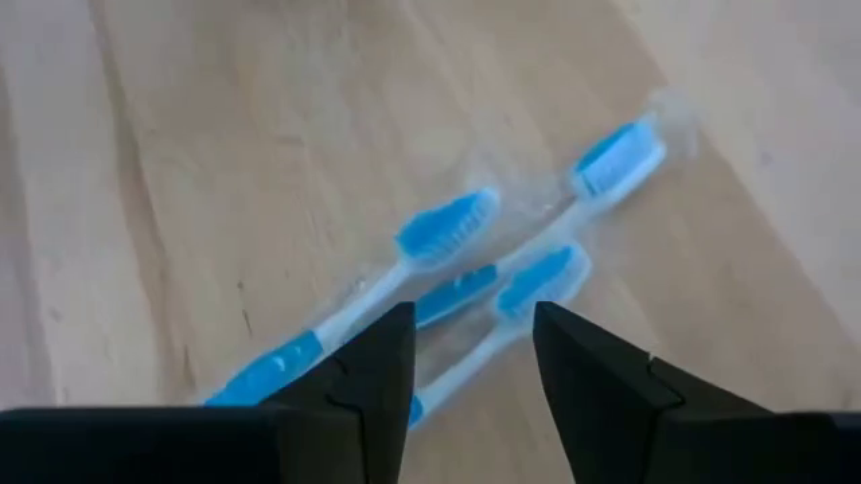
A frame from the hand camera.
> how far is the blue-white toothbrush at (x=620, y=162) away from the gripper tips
About 7.0 cm
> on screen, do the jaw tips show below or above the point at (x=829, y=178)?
Below
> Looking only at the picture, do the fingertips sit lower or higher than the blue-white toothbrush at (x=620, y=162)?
Lower
